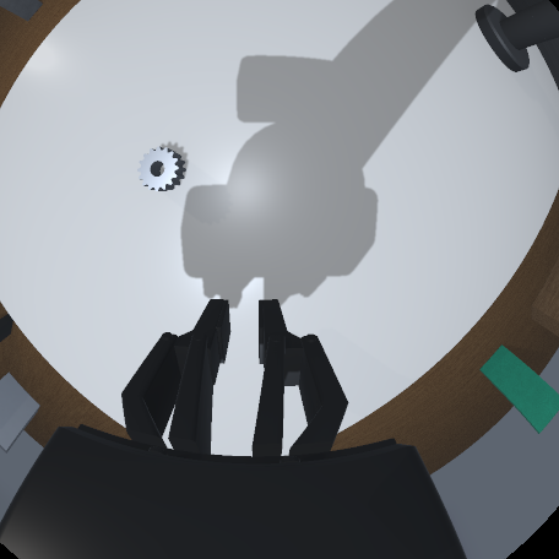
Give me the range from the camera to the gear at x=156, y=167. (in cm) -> 12.2 centimeters
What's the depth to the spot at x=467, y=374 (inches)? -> 55.1 inches
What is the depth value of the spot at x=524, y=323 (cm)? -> 134.2 centimeters
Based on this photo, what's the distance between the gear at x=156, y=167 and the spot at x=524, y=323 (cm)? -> 263.3 centimeters
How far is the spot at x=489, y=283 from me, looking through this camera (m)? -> 0.189 meters
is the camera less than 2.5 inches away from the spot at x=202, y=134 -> no
